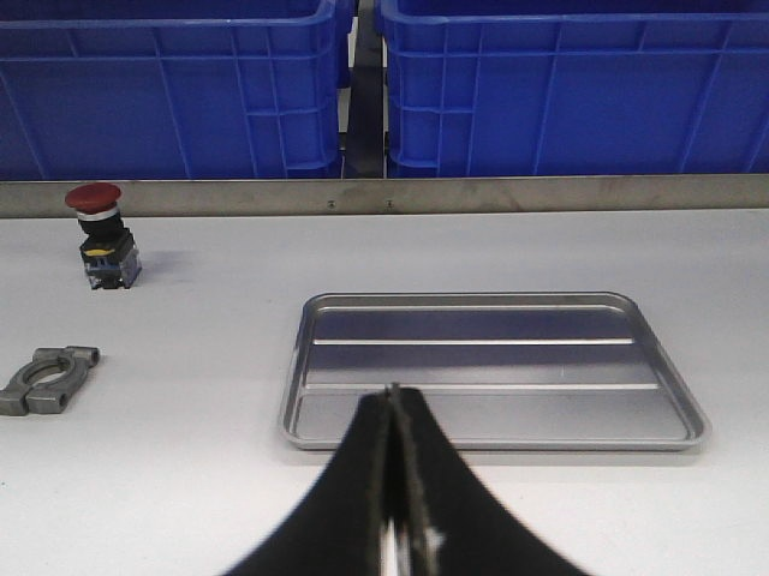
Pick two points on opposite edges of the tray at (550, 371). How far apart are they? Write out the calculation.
Actual size ≈ 23.4 cm
Opposite edges: (291, 369), (677, 372)
Apparent size = √((677 − 291)² + (372 − 369)²) = 386 px
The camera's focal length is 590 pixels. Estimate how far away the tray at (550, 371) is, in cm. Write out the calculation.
Depth = focal length × actual size ÷ apparent size = 590 × 23.4 ÷ 386 = 35.8 cm
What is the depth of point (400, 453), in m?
0.090
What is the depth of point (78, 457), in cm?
32.1
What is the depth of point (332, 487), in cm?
8.0
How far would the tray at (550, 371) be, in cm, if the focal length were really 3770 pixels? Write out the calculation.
Depth = focal length × actual size ÷ apparent size = 3770 × 23.4 ÷ 386 = 228.5 cm
